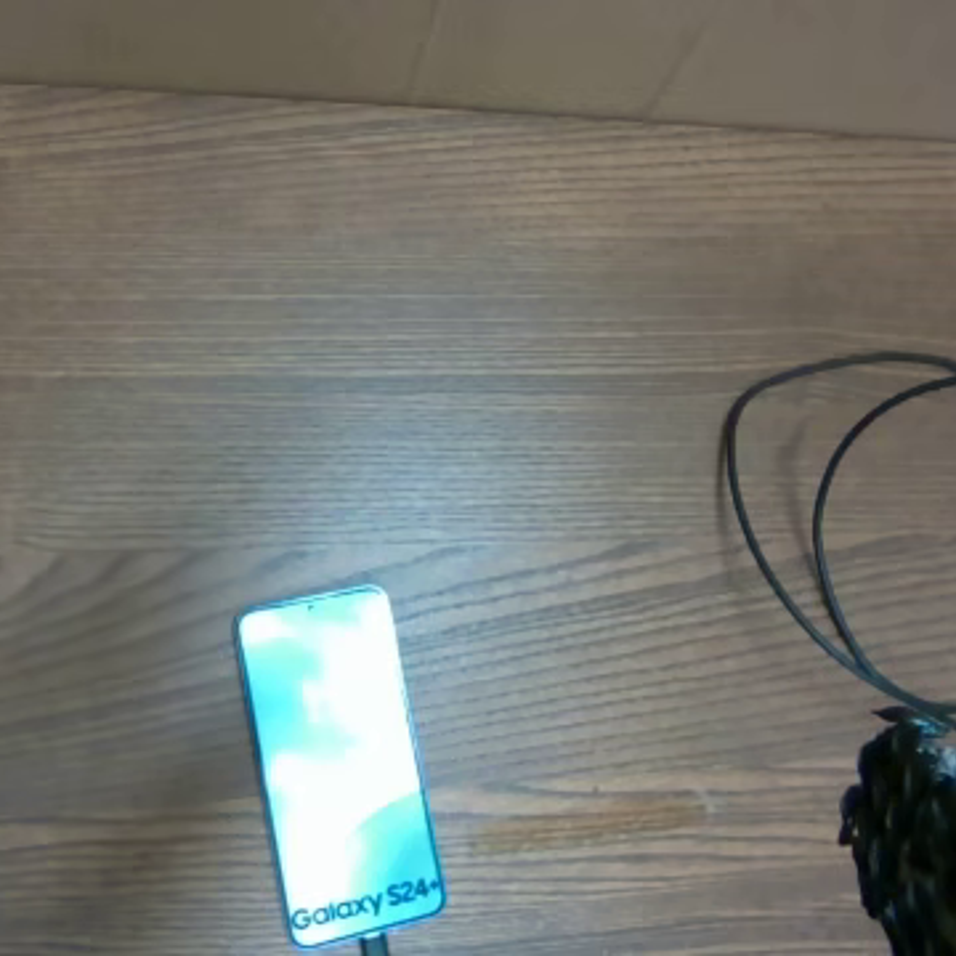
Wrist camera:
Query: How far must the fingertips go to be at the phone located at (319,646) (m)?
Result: 0.332
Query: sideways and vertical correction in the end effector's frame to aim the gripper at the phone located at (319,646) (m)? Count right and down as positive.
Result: -0.034, 0.187
